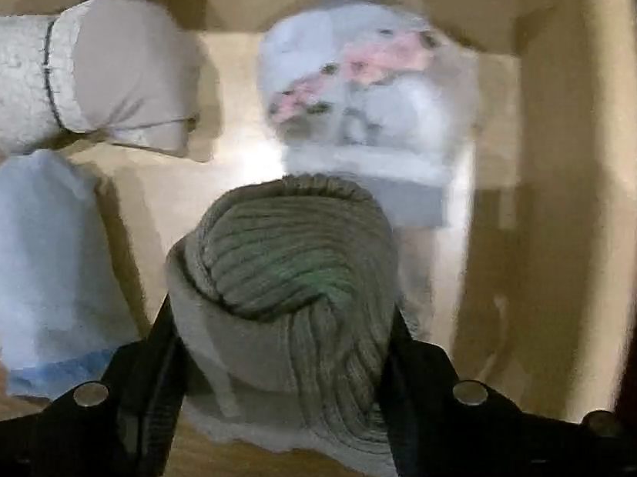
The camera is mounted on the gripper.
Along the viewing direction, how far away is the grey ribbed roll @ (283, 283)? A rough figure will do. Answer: Approximately 9 centimeters.
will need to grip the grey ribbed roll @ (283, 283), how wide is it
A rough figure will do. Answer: Approximately 4 centimeters.
